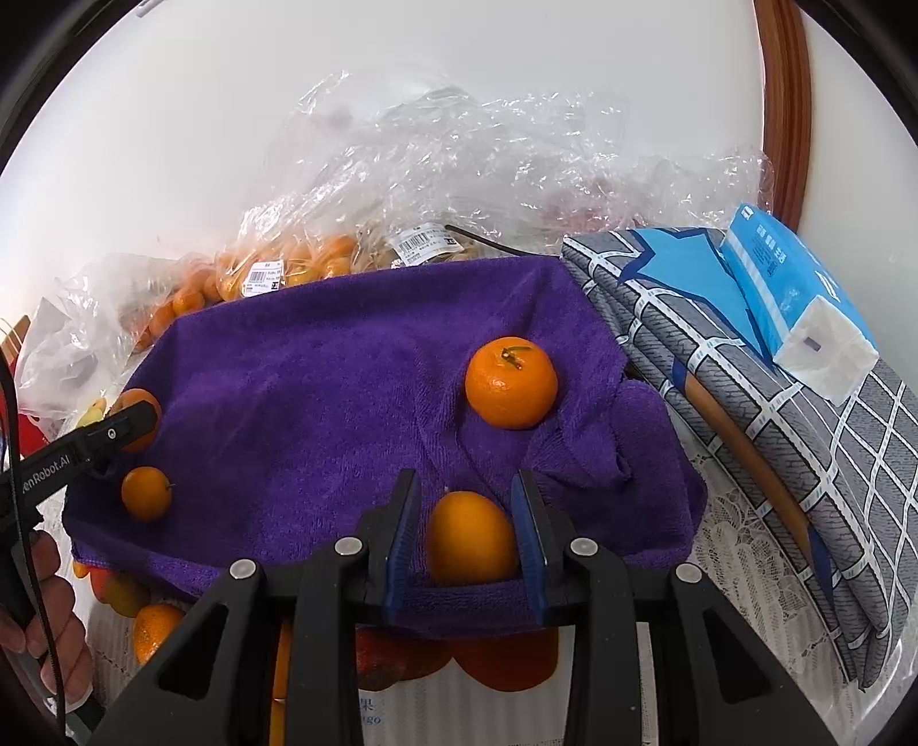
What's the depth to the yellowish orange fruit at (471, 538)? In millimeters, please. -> 105 millimeters.
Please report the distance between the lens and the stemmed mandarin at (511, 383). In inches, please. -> Depth: 6 inches.
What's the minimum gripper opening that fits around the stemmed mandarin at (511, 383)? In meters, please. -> I'd say 0.04 meters.
